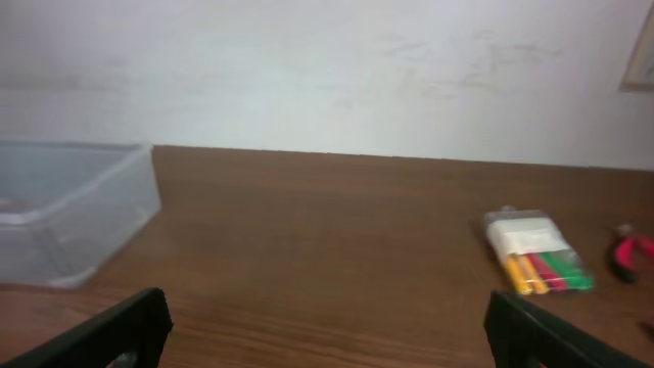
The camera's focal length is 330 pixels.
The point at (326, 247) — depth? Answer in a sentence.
Relative to the camera, the point at (326, 247) sits at a depth of 39.2 centimeters.
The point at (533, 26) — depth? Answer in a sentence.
Relative to the camera, the point at (533, 26) sits at a depth of 49.0 centimeters.
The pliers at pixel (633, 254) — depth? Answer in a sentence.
Relative to the camera, the pliers at pixel (633, 254) sits at a depth of 36.2 centimeters.
